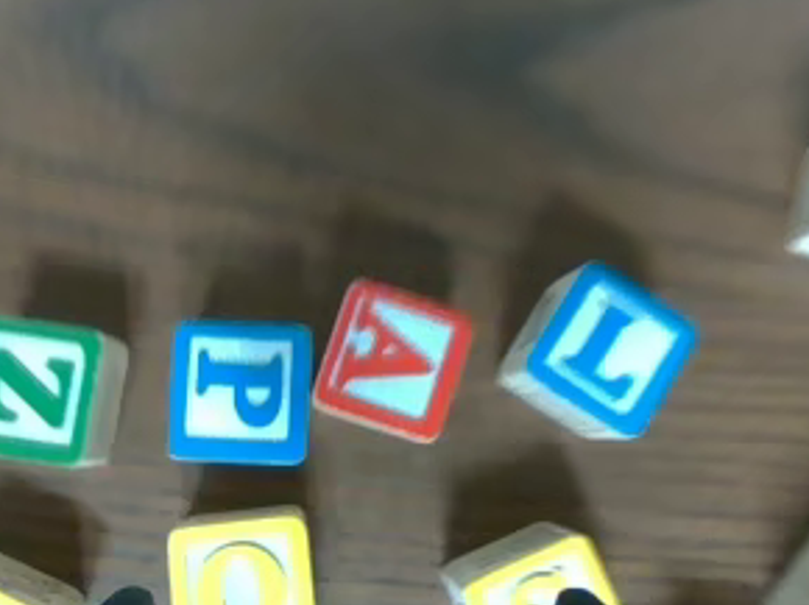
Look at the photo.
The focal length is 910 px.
### Within the frame, could more equal-width items be lined up side by side to the right of the blue cube @ (241,363) than to its left?
[A] yes [B] no
[A]

### If y increases upward from the bottom of the image, is the y of the yellow cube @ (241,556) minus the y of the blue cube @ (241,363) positive or negative?
[A] positive [B] negative
[B]

### In a NumPy image array indexed as img[row, col] with row 0 at the top, is the row index of the blue cube @ (241,363) smaller than that of the yellow cube @ (241,556)?
[A] no [B] yes
[B]

